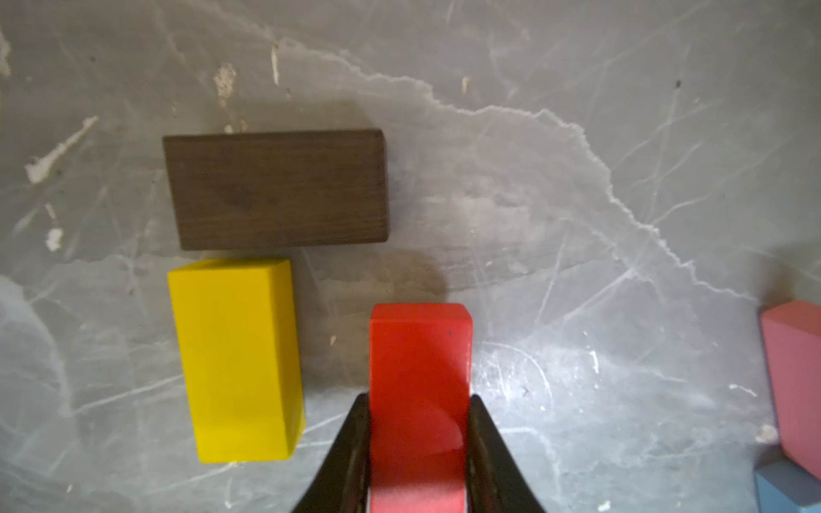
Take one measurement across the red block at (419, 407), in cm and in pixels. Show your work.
Real size ≈ 2.8 cm
Opposite edges: (369, 407), (468, 408)
Size in pixels = sqrt((468 - 369)^2 + (408 - 407)^2) = 99 px
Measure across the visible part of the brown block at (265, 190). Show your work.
Real size ≈ 6.0 cm
Opposite edges: (171, 194), (386, 186)
Size in pixels = sqrt((386 - 171)^2 + (194 - 186)^2) = 215 px
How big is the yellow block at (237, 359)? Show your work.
Real size ≈ 6.1 cm
Opposite edges: (228, 260), (247, 460)
Size in pixels = sqrt((247 - 228)^2 + (460 - 260)^2) = 201 px
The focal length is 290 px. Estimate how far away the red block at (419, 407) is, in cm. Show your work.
Depth = focal length * real size / size in pixels = 290 * 2.8 / 99 = 8.2 cm
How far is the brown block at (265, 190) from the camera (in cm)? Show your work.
Depth = focal length * real size / size in pixels = 290 * 6.0 / 215 = 8.1 cm
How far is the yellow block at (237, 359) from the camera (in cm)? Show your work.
Depth = focal length * real size / size in pixels = 290 * 6.1 / 201 = 8.8 cm
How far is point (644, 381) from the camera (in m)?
0.109
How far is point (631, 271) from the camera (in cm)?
10.1
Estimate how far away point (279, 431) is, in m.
0.091
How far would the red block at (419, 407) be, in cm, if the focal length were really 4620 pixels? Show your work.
Depth = focal length * real size / size in pixels = 4620 * 2.8 / 99 = 130.7 cm
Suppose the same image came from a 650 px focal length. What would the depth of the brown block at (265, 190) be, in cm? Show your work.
Depth = focal length * real size / size in pixels = 650 * 6.0 / 215 = 18.1 cm
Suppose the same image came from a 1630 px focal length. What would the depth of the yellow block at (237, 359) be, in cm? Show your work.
Depth = focal length * real size / size in pixels = 1630 * 6.1 / 201 = 49.5 cm
